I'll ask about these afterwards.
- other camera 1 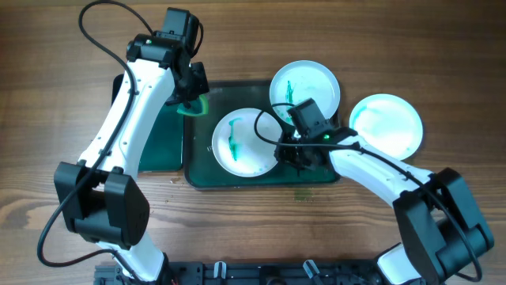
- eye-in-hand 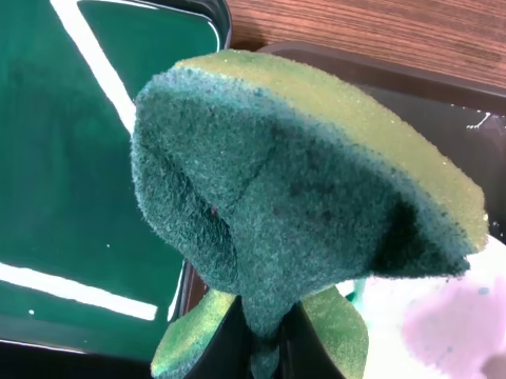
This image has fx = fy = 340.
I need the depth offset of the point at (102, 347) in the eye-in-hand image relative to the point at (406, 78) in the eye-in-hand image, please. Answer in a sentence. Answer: The point at (102, 347) in the eye-in-hand image sits deeper in the scene than the point at (406, 78) in the eye-in-hand image, by 49 millimetres.
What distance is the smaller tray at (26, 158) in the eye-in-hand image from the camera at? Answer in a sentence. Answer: The camera is separated from the smaller tray at (26, 158) in the eye-in-hand image by 234 millimetres.
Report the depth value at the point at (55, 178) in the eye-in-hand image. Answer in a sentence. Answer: The point at (55, 178) in the eye-in-hand image appears at a camera distance of 237 millimetres.
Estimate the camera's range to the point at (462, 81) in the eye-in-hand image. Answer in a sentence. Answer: The picture puts the point at (462, 81) in the eye-in-hand image at a depth of 213 millimetres.
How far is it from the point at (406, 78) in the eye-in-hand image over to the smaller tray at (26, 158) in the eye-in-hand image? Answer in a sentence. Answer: In the real scene, the point at (406, 78) in the eye-in-hand image and the smaller tray at (26, 158) in the eye-in-hand image are separated by 255 millimetres, point to point.
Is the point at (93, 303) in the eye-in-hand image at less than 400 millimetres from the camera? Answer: Yes.
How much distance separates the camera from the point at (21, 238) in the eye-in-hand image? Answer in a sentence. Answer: The point at (21, 238) in the eye-in-hand image lies at roughly 245 millimetres from the camera.
